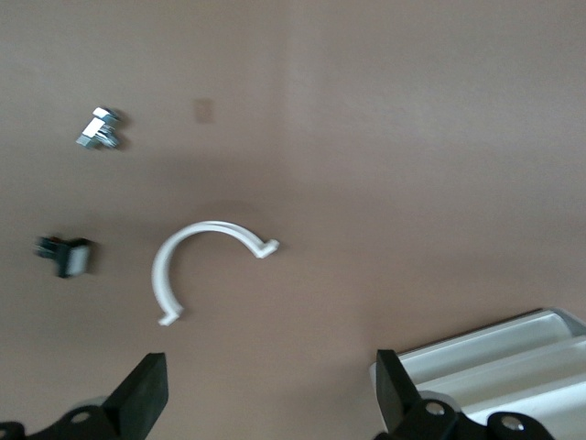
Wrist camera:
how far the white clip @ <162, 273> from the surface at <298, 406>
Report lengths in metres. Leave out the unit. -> 0.294
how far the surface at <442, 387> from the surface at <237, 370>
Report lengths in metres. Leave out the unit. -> 0.290
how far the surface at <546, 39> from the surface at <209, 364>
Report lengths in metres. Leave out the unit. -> 0.621
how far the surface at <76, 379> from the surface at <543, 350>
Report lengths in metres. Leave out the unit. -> 0.659
